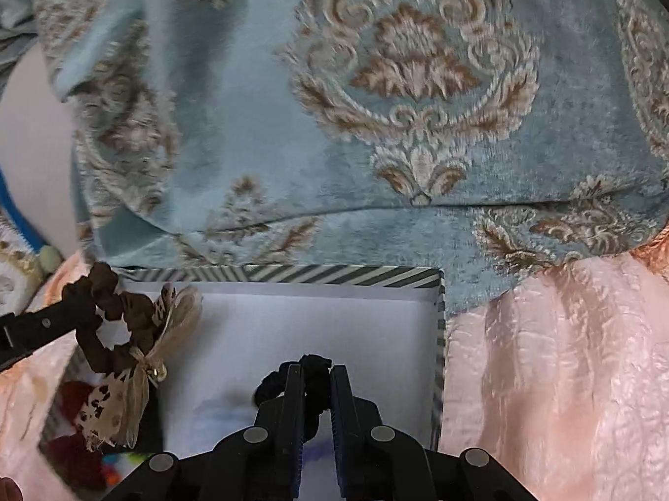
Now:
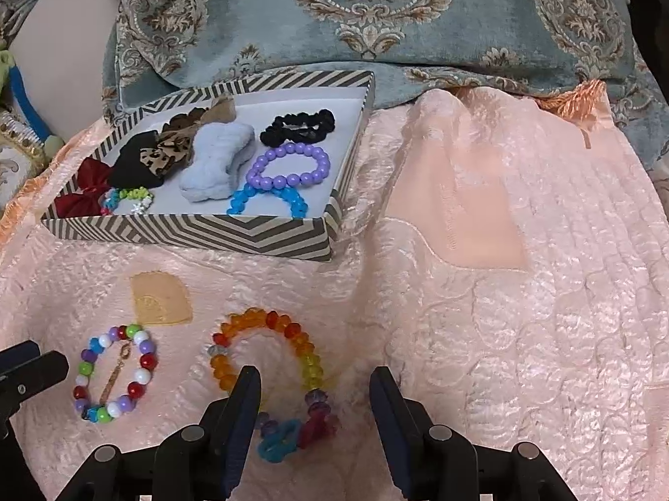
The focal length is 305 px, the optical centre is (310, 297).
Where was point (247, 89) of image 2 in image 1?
[250, 278]
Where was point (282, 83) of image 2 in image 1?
[302, 275]
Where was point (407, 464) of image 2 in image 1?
on the gripper
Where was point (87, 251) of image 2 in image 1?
out of view
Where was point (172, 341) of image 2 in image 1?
out of view
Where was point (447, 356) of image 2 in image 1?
out of view
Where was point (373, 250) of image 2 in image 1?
out of view
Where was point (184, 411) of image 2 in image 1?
out of view
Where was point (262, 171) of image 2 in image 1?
hidden
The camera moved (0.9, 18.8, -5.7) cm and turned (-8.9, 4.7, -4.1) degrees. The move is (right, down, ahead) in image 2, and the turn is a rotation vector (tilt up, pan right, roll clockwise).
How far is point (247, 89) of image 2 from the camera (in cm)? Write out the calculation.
Match in image 1: (250, 278)
Lens distortion: too large to triangulate
Depth by eye ~ 29.1 cm
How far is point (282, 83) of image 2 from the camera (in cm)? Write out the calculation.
Match in image 1: (302, 275)
Lens distortion: too large to triangulate
Depth by eye ~ 27.7 cm
